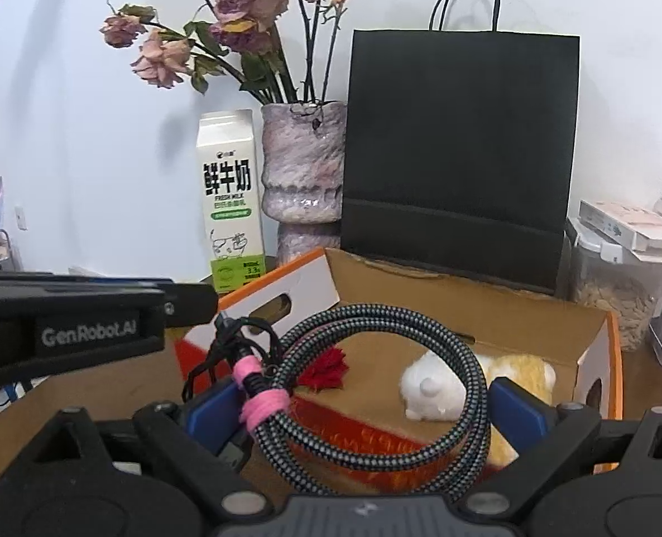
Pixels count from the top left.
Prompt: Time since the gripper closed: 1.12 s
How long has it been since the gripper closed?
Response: 1.12 s

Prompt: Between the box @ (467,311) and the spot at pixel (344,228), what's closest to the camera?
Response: The box @ (467,311)

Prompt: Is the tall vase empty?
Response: No, it has flowers in it.

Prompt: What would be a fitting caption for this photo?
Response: A gripper holds a coiled braided cable over an open cardboard box on a cluttered table.

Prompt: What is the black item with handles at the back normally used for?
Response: It is a bag used for carrying shopping or gifts.

